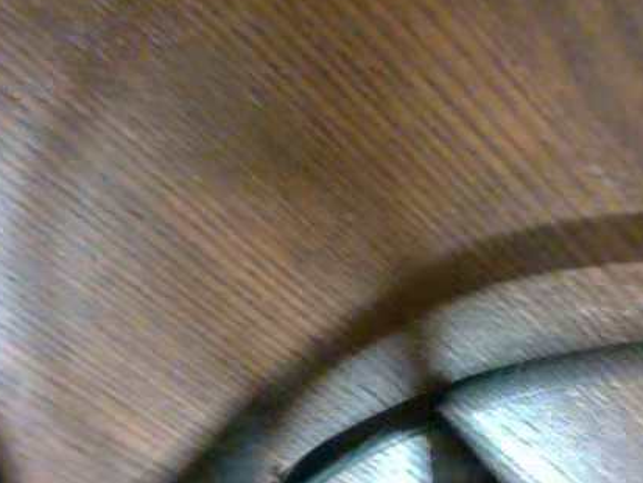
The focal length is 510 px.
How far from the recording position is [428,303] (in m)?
0.089

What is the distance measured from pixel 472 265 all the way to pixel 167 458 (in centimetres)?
7.3

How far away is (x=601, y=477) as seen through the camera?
0.102 m

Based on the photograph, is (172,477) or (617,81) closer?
(617,81)

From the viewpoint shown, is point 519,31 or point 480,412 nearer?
point 519,31

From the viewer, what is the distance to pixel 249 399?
0.098 metres

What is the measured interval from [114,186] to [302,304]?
1.45 inches

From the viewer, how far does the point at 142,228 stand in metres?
0.086

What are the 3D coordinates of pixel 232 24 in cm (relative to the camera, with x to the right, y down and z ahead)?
(-1.3, -3.1, 7.4)

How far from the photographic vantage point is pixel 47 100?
0.079m

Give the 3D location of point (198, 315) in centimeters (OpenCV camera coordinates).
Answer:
(-2.2, 1.3, 9.2)

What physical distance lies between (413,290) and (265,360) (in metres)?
0.031

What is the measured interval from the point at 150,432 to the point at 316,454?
0.110 feet

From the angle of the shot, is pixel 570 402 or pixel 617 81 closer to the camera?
pixel 617 81

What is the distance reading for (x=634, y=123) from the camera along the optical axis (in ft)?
0.248

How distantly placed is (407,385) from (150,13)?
2.99 inches

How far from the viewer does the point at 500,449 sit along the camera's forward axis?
0.100 m

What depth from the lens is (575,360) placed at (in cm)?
9.2

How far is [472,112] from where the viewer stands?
0.077 m

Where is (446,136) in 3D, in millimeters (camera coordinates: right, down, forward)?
(20, -16, 78)

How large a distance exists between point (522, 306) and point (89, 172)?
0.251 feet
